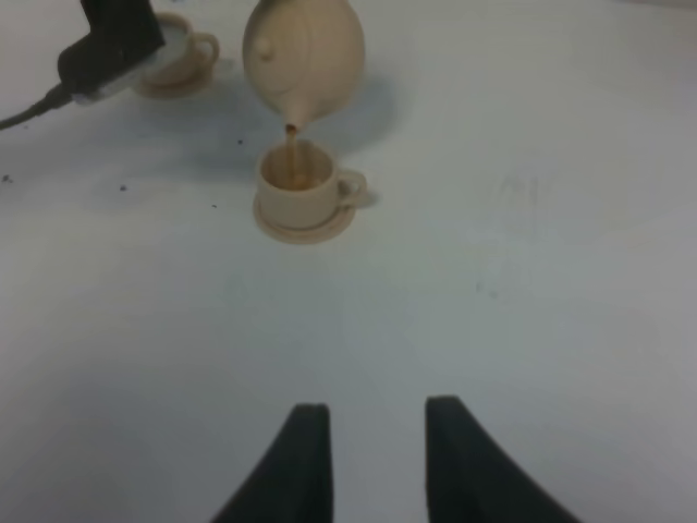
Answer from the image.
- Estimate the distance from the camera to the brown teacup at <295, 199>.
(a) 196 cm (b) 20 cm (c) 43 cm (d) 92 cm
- c
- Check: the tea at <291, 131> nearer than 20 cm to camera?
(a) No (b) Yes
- a
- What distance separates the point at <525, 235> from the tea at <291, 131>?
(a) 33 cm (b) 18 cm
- b
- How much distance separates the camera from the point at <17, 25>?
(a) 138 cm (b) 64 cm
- b
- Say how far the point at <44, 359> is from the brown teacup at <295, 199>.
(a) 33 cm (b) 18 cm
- b
